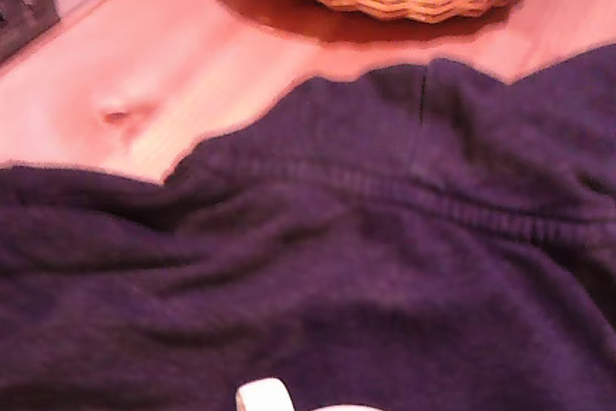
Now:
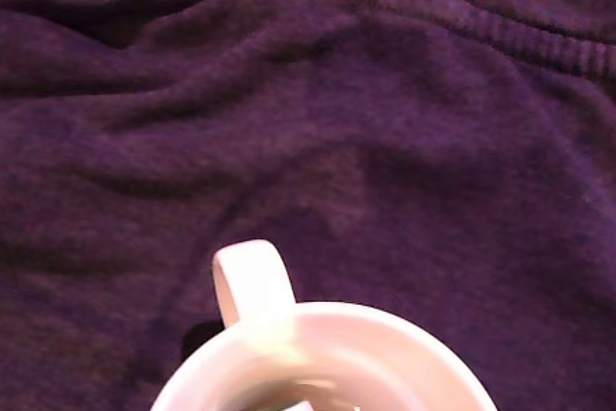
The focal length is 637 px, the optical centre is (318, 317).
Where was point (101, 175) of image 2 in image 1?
[151, 330]
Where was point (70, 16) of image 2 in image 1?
[130, 212]
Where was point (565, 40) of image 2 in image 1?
[511, 217]
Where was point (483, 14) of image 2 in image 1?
[445, 201]
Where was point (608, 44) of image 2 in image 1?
[545, 219]
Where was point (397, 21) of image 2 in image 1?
[379, 208]
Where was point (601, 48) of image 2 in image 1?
[540, 222]
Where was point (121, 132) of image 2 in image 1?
[167, 297]
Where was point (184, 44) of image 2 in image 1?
[216, 229]
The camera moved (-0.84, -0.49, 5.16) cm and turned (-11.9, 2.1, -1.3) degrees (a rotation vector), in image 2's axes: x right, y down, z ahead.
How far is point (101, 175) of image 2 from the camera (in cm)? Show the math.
In image 1: (151, 330)
Lens distortion: small
Without the rotation = (151, 330) rotated by (11.9, -2.1, 1.3) degrees = (124, 191)
Parallax in x = 124 - 101 = 23 px
Pixels from centre = 124 - 318 = -194 px
Depth = (focal length * move right - pixels from centre * move ahead) / parallax = (637 * (-0.84) - (-194) * 5.16) / 23 = (-535.08 - (-1001.04)) / 23 = 465.96 / 23 = 20.3 cm
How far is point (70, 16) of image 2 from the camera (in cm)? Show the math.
In image 1: (130, 212)
Lens distortion: small
Without the rotation = (130, 212) rotated by (11.9, -2.1, 1.3) degrees = (96, 62)
Parallax in y = 62 - 16 = 46 px
Pixels from centre = 62 - 317 = -255 px
Depth = (focal length * move down - pixels from centre * move ahead) / parallax = (637 * (-0.49) - (-255) * 5.16) / 46 = (-312.13 - (-1315.8)) / 46 = 1003.67 / 46 = 21.8 cm
